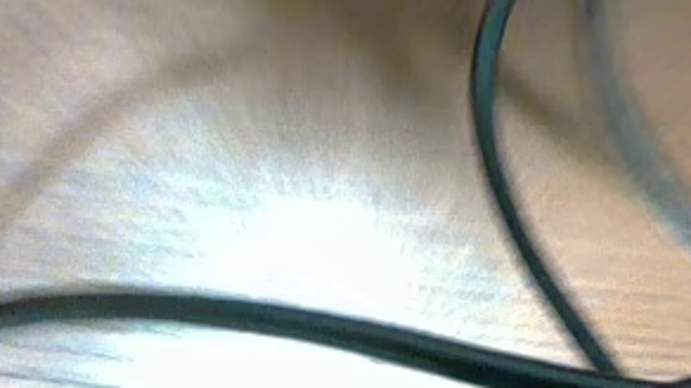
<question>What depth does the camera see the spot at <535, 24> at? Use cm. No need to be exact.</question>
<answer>14 centimeters</answer>
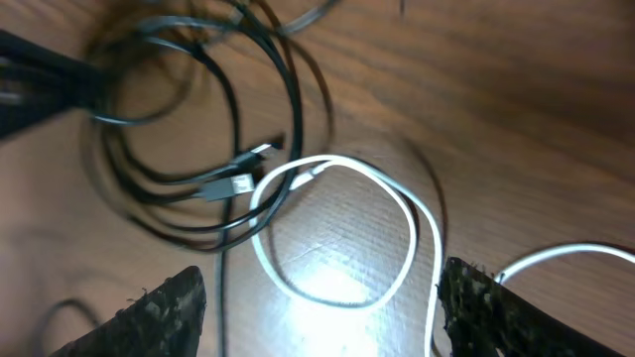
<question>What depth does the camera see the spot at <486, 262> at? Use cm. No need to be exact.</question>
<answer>16 centimeters</answer>
